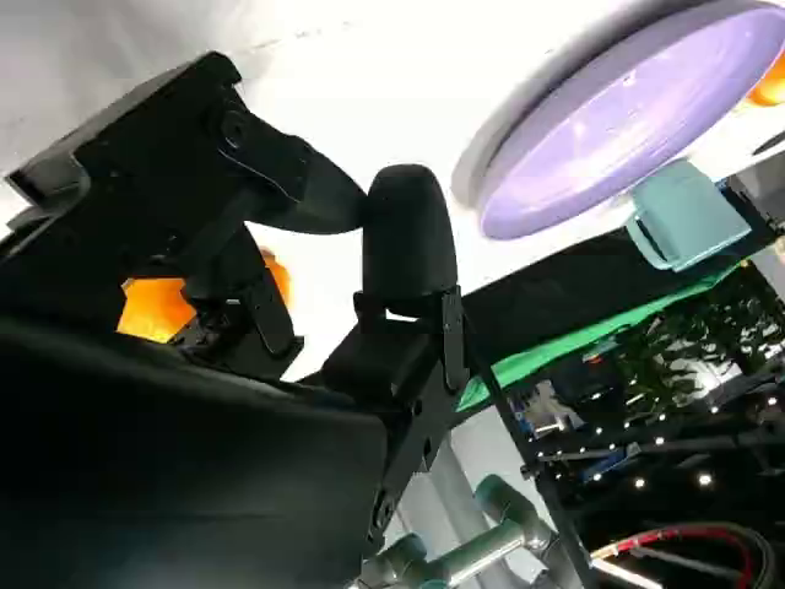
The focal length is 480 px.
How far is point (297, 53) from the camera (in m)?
0.165
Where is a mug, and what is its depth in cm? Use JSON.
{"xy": [687, 215], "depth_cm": 46.8}
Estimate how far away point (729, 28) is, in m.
0.243
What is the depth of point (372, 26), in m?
0.169
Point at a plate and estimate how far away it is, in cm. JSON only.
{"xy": [638, 112], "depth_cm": 31.1}
